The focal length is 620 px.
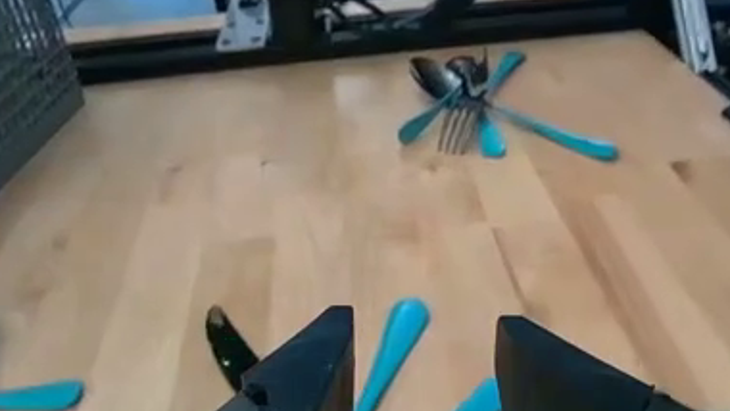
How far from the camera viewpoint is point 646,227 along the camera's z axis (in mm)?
384

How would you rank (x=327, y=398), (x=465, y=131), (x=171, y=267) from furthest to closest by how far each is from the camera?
1. (x=465, y=131)
2. (x=171, y=267)
3. (x=327, y=398)

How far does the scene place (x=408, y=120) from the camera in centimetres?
52.4

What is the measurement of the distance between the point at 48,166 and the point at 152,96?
128 mm

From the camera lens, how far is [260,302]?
359mm

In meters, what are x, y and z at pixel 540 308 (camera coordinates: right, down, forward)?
(0.096, 0.056, 0.336)

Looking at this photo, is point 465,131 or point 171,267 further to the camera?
point 465,131

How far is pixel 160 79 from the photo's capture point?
632 millimetres

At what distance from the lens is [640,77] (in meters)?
0.552

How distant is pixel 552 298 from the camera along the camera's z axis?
13.42 inches

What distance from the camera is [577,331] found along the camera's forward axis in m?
0.319

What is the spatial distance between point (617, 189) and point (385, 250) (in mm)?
167

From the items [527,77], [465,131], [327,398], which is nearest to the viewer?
[327,398]

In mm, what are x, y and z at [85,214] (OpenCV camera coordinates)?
(-199, 7, 450)

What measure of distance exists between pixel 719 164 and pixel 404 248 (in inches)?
9.33

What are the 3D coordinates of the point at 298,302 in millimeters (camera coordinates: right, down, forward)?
(-38, 56, 356)

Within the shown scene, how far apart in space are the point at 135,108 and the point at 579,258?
420mm

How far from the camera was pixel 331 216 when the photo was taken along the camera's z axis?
42.3cm

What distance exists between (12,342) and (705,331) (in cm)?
37.6

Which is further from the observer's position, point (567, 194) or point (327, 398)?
point (567, 194)

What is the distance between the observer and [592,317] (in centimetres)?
32.6

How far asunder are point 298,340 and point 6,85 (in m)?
0.486

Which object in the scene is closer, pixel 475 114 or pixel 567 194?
pixel 567 194
